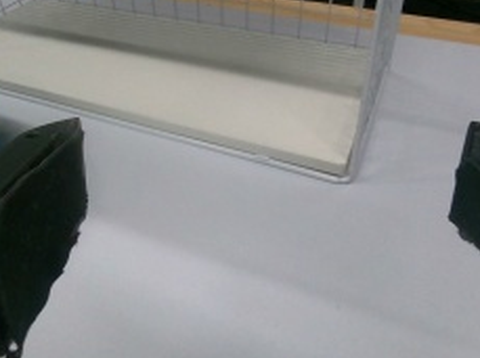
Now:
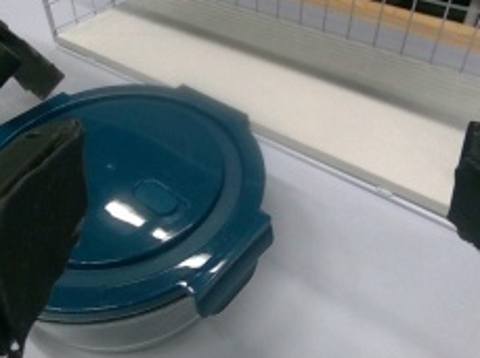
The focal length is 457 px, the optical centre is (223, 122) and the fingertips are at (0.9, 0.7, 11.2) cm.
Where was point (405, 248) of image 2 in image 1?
[286, 205]
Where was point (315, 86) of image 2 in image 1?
[193, 73]
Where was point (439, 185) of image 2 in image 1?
[311, 143]
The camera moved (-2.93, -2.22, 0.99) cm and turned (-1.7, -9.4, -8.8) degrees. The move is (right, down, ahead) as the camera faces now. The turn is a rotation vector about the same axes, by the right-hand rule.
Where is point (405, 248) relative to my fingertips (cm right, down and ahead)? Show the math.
In image 1: (286, 205)
Lens distortion: small
Corrected for the turn = (286, 205) rotated by (1.7, 9.4, 8.8) degrees = (351, 208)
Shift in x = 351 - 405 = -54 px
Pixels from centre = 351 - 223 = 128 px
Depth = (focal length * move right - pixels from centre * move ahead) / shift = (457 * (-2.93) - 128 * 0.99) / (-54) = (-1339.01 - 126.72) / (-54) = -1465.73 / (-54) = 27.1 cm
Right of the camera = (x - centre x) * depth / focal length = (405 - 223) * 27.1 / 457 = 10.8 cm
Down from the camera = (y - centre y) * depth / focal length = (248 - 122) * 27.1 / 457 = 7.5 cm
Offset = (right, down, depth) - fingertips = (10.8, 7.5, 27.1) - (0.9, 0.7, 11.2) = (9.9, 6.8, 15.9) cm
Would closing now pinch that exact spot? no
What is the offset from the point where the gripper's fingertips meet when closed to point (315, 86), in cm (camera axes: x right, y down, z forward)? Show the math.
In image 1: (193, 73)
Lens distortion: small
Corrected for the turn = (193, 73) rotated by (1.7, 9.4, 8.8) degrees = (277, 61)
Shift in x = 277 - 315 = -38 px
Pixels from centre = 277 - 223 = 54 px
Depth = (focal length * move right - pixels from centre * move ahead) / shift = (457 * (-2.93) - 54 * 0.99) / (-38) = (-1339.01 - 53.46) / (-38) = -1392.47 / (-38) = 36.6 cm
Right of the camera = (x - centre x) * depth / focal length = (315 - 223) * 36.6 / 457 = 7.4 cm
Down from the camera = (y - centre y) * depth / focal length = (86 - 122) * 36.6 / 457 = -2.9 cm
Offset = (right, down, depth) - fingertips = (7.4, -2.9, 36.6) - (0.9, 0.7, 11.2) = (6.5, -3.6, 25.4) cm
Would closing now pinch that exact spot? no
